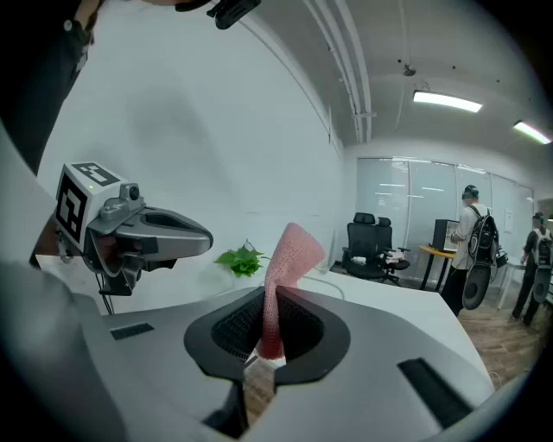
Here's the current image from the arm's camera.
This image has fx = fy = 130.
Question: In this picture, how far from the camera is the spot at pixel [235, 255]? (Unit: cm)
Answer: about 45.3 cm

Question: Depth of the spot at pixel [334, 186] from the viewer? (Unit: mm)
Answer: about 1904 mm

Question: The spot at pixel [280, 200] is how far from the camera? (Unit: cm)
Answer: about 75.4 cm

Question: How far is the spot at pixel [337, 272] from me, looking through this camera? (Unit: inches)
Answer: about 91.9 in

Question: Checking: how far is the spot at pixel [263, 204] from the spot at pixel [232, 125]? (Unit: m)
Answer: about 0.374 m

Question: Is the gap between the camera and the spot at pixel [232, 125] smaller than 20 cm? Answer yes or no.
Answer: no

